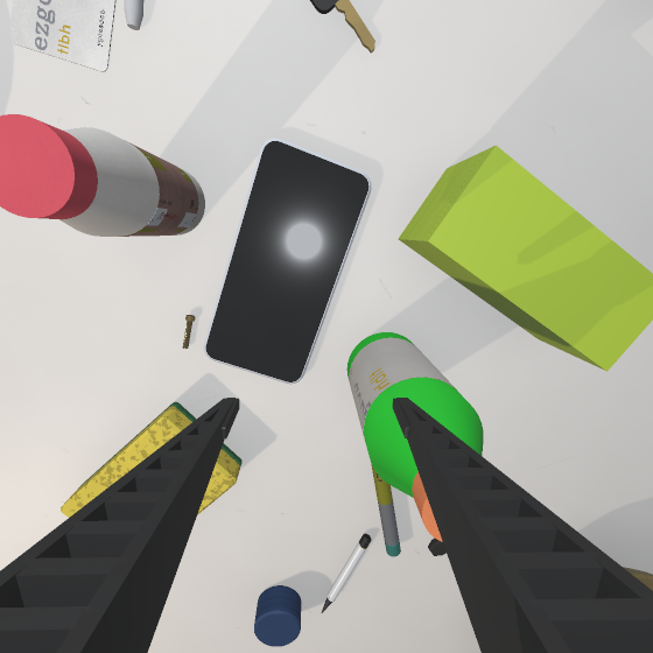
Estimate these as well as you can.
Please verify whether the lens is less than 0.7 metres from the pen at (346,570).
yes
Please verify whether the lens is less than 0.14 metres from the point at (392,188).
no
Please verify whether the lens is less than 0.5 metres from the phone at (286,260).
yes
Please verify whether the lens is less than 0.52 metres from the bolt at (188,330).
yes
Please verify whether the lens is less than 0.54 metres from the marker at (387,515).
yes
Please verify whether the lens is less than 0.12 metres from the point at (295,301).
no
